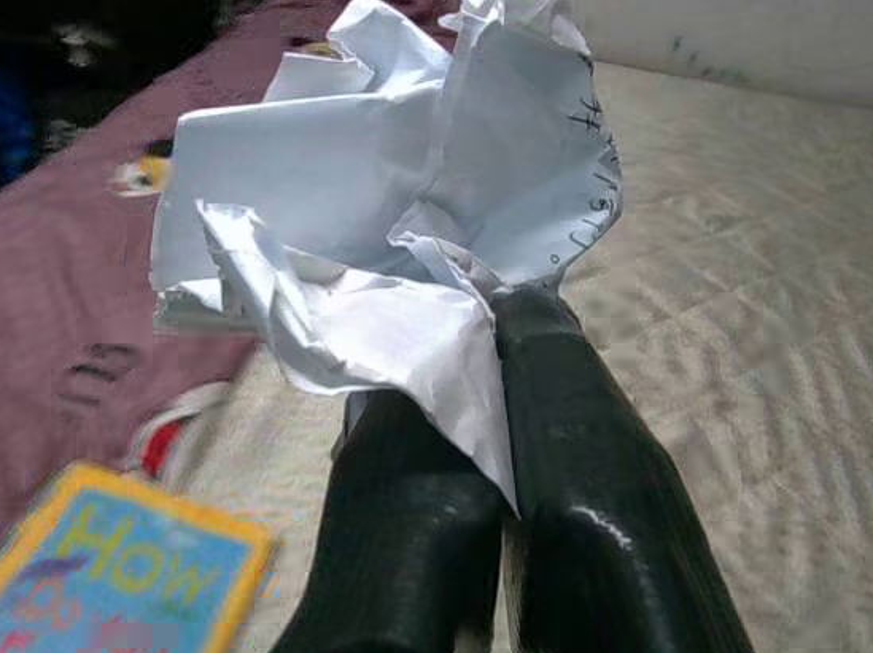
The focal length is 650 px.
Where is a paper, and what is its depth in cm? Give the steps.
Position in the image: (345, 216)
Endpoints: (186, 116), (575, 257)
Size in pixels = √((575 - 186)² + (257 - 116)²) = 414 px
True size ≈ 6.2 cm
Depth = focal length · true size / size in pixels = 650 · 6.2 / 414 = 9.7 cm
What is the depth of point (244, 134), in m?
0.096
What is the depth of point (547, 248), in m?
0.102
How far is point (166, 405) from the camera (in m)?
0.526
